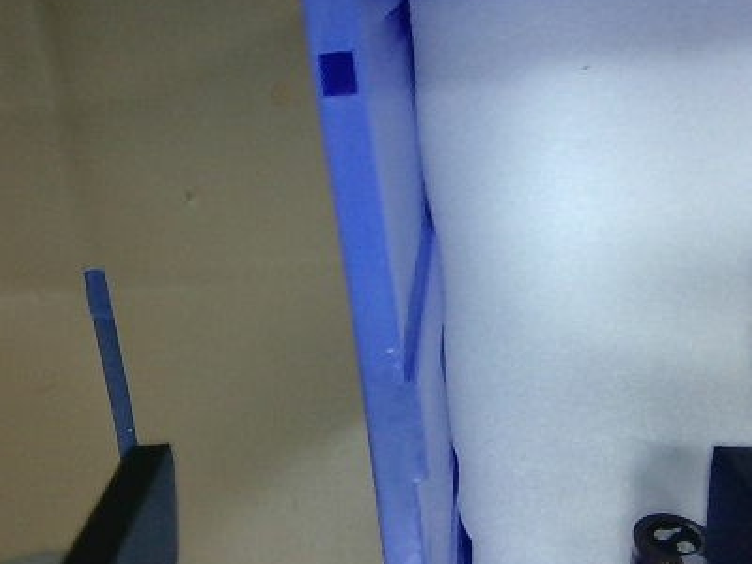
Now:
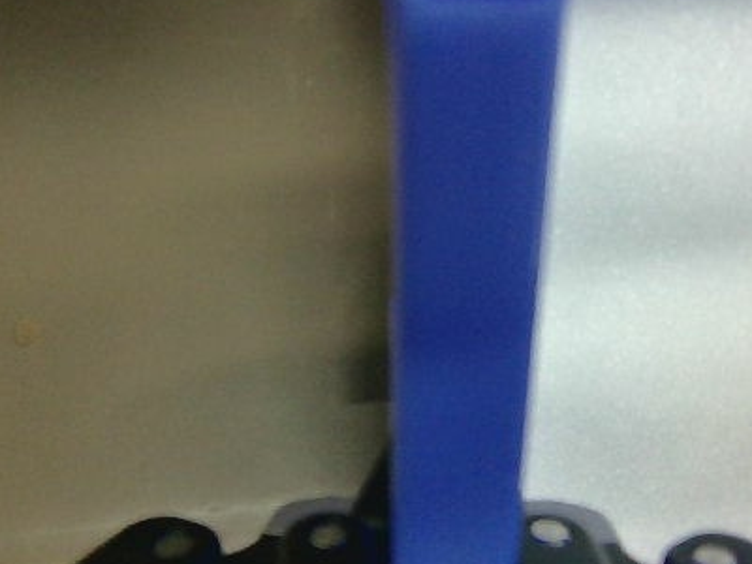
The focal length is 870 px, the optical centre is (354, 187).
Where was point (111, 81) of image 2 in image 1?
out of view
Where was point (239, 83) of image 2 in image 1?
out of view
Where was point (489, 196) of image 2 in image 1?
moved
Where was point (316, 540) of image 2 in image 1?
on the gripper
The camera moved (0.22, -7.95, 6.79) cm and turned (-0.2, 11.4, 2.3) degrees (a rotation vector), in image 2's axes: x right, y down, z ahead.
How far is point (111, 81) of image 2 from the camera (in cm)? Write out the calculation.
In image 1: out of view, so can't triangulate
Depth ≈ 24.0 cm
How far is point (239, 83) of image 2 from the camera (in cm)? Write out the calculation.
In image 1: out of view, so can't triangulate
Depth ≈ 24.3 cm
